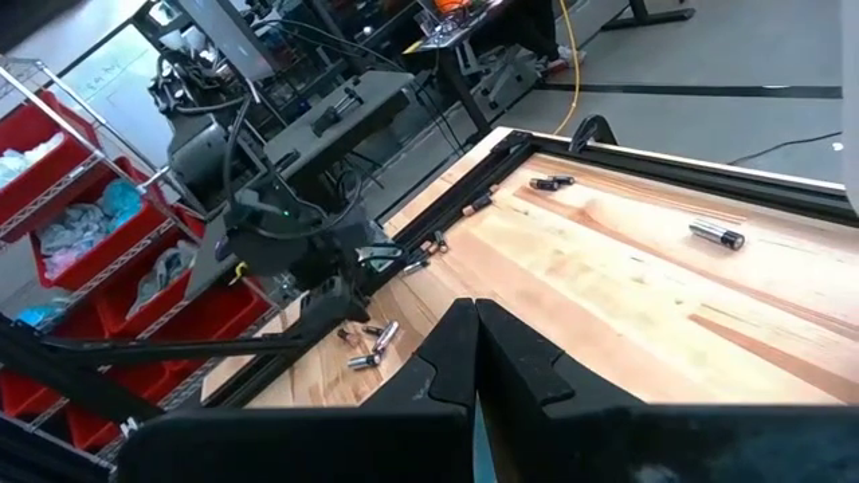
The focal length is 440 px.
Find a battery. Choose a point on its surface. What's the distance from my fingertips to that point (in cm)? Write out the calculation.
Where the fingertips would meet: pixel (481, 316), depth ≈ 10.9 cm
Battery: pixel (712, 232), depth ≈ 41.4 cm
Ahead = object depth - fingertip depth = 41.4 - 10.9 = 30.5 cm
Right of the fingertips ≈ 25.0 cm
Down from the fingertips ≈ -2.7 cm
Total distance = √(ahead² + right² + down²) = √(30.5² + 25.0² + (-2.7)²) = 39.5 cm
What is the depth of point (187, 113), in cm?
46.7
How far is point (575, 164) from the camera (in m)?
0.648
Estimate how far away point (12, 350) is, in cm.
52.7
